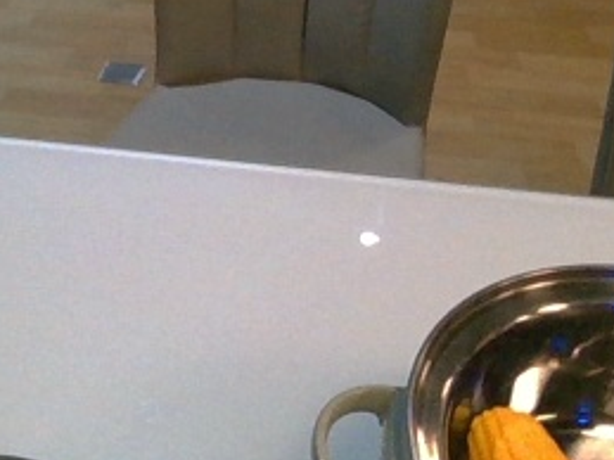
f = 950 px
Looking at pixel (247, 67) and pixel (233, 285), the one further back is pixel (247, 67).
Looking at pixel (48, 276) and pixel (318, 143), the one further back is pixel (318, 143).
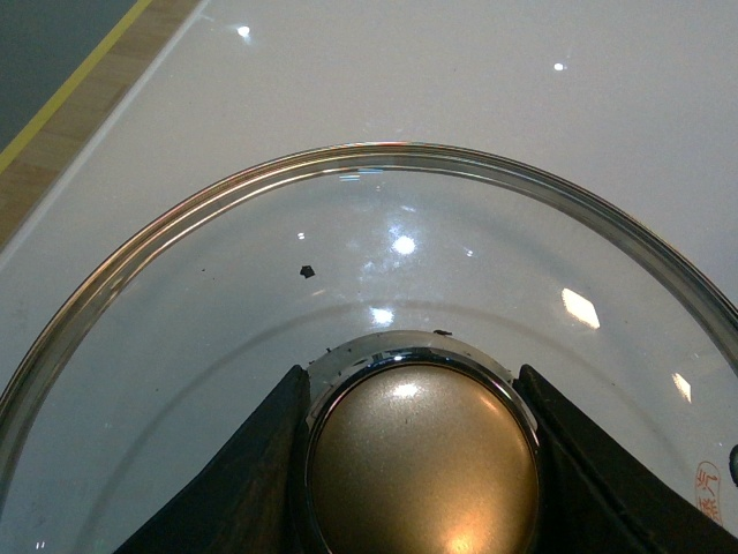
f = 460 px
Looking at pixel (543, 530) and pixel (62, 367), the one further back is pixel (62, 367).
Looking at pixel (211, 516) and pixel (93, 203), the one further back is pixel (93, 203).
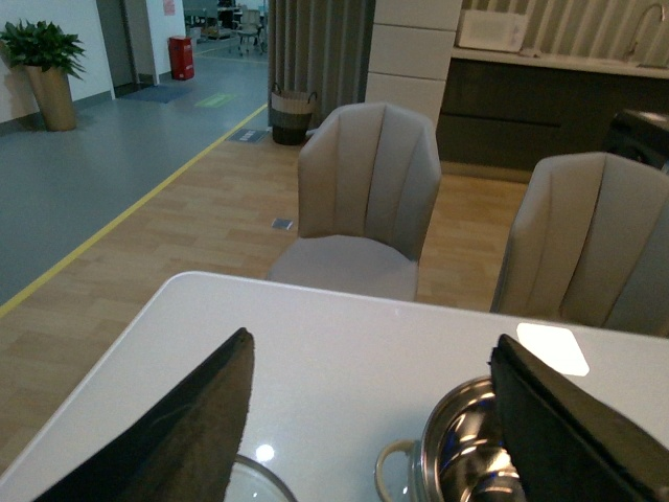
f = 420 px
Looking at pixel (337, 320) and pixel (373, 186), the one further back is pixel (373, 186).
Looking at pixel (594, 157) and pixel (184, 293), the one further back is pixel (594, 157).
